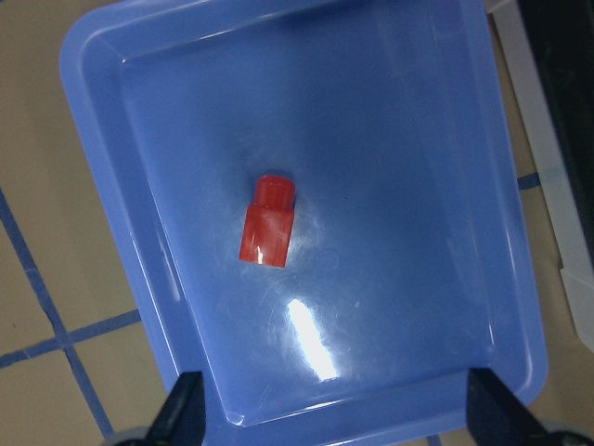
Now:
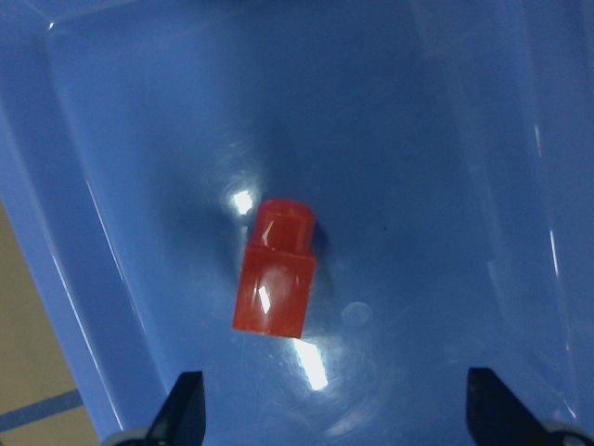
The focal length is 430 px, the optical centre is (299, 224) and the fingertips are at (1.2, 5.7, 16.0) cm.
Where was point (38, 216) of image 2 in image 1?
[116, 188]
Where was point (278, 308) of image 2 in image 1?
[269, 247]
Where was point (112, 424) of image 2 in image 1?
[162, 341]
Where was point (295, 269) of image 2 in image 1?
[280, 221]
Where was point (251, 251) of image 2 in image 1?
[251, 208]
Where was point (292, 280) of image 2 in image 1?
[278, 228]
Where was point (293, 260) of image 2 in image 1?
[279, 214]
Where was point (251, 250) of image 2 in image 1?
[252, 207]
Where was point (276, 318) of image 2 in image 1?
[267, 253]
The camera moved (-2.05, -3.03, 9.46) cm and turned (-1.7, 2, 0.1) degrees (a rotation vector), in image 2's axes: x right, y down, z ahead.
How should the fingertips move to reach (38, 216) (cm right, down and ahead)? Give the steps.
Same point in image 1: (116, 188)
Lens distortion: small
With the camera's turn undone = (116, 188) rotated by (1.7, -2, -0.1) degrees = (97, 175)
Parallax in x = 97 - 38 = 59 px
Pixels from centre = 97 - 299 = -202 px
Depth = (focal length * move right - pixels from centre * move ahead) / parallax = (430 * (-2.05) - (-202) * 9.46) / 59 = (-881.5 - (-1910.92)) / 59 = 1029.42 / 59 = 17.4 cm
Right of the camera = (x - centre x) * depth / focal length = (38 - 299) * 17.4 / 430 = -10.6 cm
Down from the camera = (y - centre y) * depth / focal length = (216 - 224) * 17.4 / 430 = -0.3 cm
Offset = (right, down, depth) - fingertips = (-10.6, -0.3, 17.4) - (1.2, 5.7, 16.0) = (-11.8, -6.0, 1.4) cm
Between the fingers? no
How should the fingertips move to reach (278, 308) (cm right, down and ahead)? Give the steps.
Same point in image 1: (269, 247)
Lens distortion: small
With the camera's turn undone = (269, 247) rotated by (1.7, -2, -0.1) degrees = (254, 234)
Parallax in y = 234 - 308 = -74 px
Pixels from centre = 234 - 224 = 10 px
Depth = (focal length * move down - pixels from centre * move ahead) / parallax = (430 * (-3.03) - 10 * 9.46) / (-74) = (-1302.9 - 94.6) / (-74) = -1397.5 / (-74) = 18.9 cm
Right of the camera = (x - centre x) * depth / focal length = (278 - 299) * 18.9 / 430 = -0.9 cm
Down from the camera = (y - centre y) * depth / focal length = (308 - 224) * 18.9 / 430 = 3.7 cm
Offset = (right, down, depth) - fingertips = (-0.9, 3.7, 18.9) - (1.2, 5.7, 16.0) = (-2.1, -2.0, 2.9) cm
Between the fingers? no
